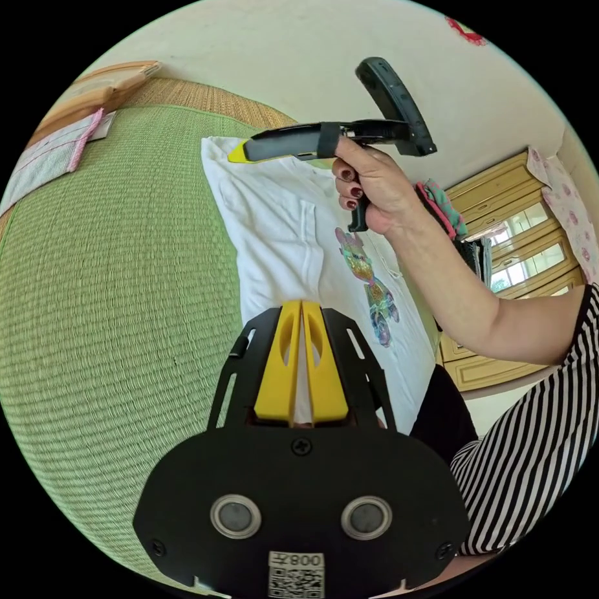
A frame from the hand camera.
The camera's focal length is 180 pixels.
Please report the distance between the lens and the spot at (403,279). 0.544 m.
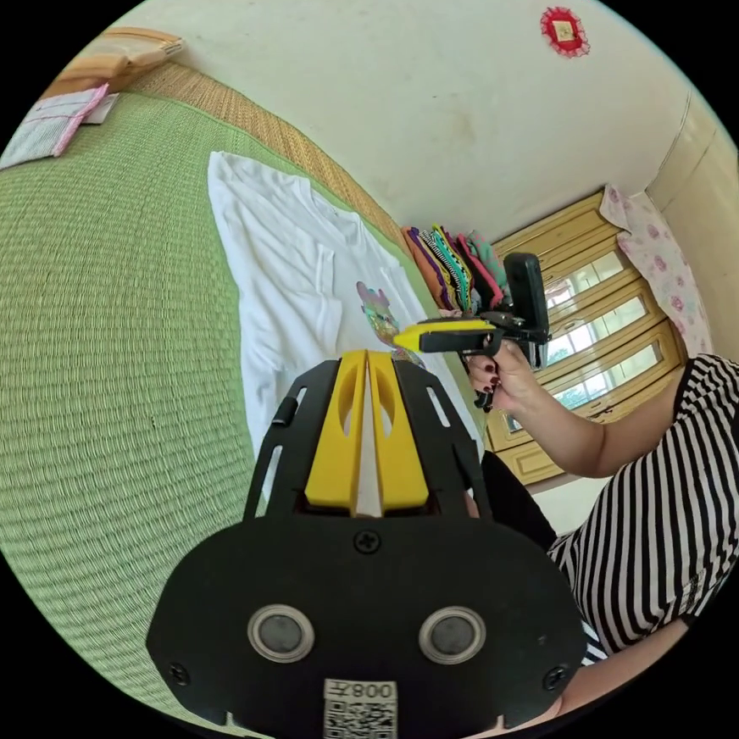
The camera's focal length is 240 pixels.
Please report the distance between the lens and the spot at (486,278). 1.207 m.
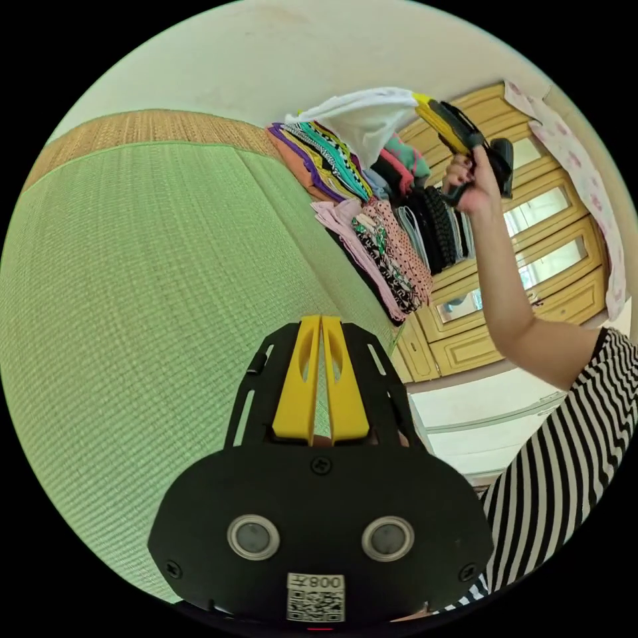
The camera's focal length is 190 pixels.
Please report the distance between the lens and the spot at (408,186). 0.724 m.
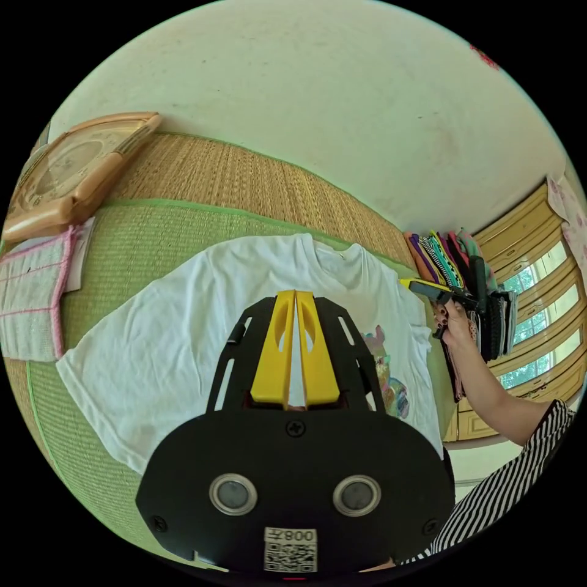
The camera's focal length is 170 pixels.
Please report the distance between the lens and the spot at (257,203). 0.307 m.
